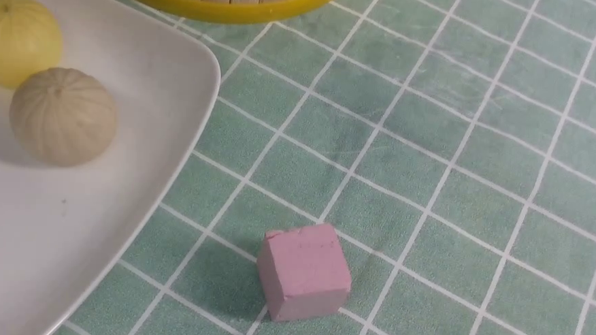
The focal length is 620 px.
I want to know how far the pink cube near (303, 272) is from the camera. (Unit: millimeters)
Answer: 259 mm.
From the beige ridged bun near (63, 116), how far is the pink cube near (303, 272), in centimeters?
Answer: 13.1 cm.
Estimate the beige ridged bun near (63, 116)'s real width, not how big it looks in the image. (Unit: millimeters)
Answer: 47 mm.
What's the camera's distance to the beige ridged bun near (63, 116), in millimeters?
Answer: 284 mm.
